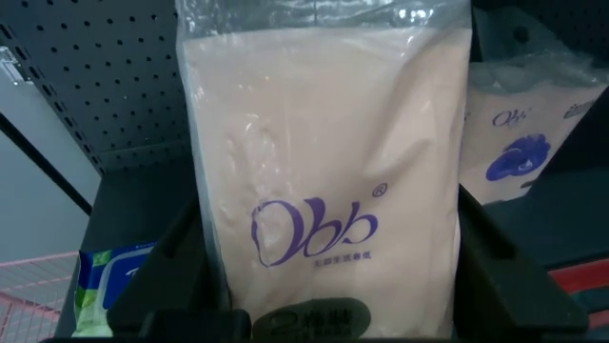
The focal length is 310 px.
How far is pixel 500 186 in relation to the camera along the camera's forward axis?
0.433 m

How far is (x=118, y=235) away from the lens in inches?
17.57

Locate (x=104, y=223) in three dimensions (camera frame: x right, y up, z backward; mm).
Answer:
(-300, -71, -465)

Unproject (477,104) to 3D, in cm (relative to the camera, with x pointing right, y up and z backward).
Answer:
(18.8, 7.8, -34.0)

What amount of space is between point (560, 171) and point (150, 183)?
0.678 m

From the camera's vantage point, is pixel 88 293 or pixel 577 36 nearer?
pixel 88 293

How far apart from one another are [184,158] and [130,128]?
0.096 metres

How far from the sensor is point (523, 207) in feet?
1.529

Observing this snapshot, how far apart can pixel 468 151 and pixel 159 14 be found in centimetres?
41.4

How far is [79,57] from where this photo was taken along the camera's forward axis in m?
0.403

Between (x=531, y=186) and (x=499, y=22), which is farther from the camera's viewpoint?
(x=531, y=186)

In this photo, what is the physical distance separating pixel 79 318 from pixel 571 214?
645mm

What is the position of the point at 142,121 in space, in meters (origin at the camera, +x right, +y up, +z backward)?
(-0.252, 0.085, -0.483)

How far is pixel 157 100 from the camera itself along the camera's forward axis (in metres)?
0.464

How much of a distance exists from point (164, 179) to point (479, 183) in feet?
1.568

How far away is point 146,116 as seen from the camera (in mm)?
479

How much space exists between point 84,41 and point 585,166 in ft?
2.554

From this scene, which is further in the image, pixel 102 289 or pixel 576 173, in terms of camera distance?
pixel 576 173

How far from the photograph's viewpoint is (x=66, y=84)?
423 millimetres

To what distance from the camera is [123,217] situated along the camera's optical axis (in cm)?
47.0

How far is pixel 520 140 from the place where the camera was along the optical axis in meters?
0.378
